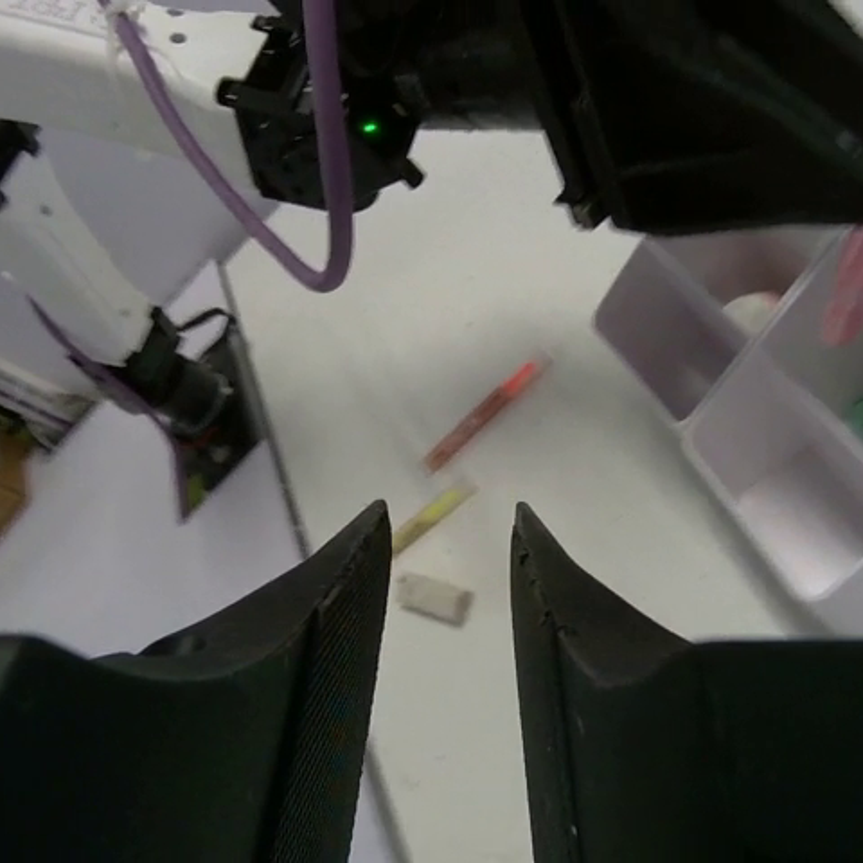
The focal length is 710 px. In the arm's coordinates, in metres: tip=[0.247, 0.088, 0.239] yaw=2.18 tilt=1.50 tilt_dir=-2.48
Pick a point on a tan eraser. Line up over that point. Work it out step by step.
Tan eraser: at (432, 597)
Spot straight below the gripper: (764, 724)
Gap right in the picture ≈ -0.180 m
Gap up in the picture ≈ 0.096 m
Picture right, in the arm's axes = (cos(yaw), sin(yaw)) = (cos(2.18), sin(2.18)) = (-0.572, 0.820)
Picture up, in the arm's axes = (-sin(yaw), cos(yaw)) = (-0.820, -0.572)
Move = gap right * picture right + gap up * picture up = -0.180 * (-0.572, 0.820) + 0.096 * (-0.820, -0.572) = (0.024, -0.203) m
Goal = tip + move = (0.247, 0.088) + (0.024, -0.203) = (0.271, -0.115) m
Length of the move = sqrt(0.024^2 + (-0.203)^2) = 0.204 m
Lined up before moving (within 0.02 m)? 0.204 >= 0.02, so no
